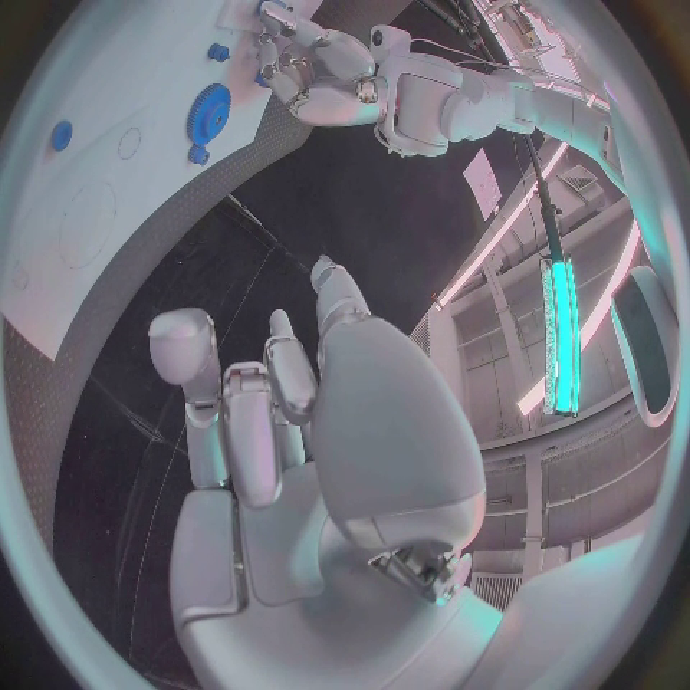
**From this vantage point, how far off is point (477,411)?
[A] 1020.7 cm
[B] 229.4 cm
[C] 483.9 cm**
[B] 229.4 cm

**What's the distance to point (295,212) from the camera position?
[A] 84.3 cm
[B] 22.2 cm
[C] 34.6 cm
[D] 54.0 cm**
[A] 84.3 cm

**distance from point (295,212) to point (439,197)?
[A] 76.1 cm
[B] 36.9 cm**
[A] 76.1 cm

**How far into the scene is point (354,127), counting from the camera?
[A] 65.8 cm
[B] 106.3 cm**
[A] 65.8 cm

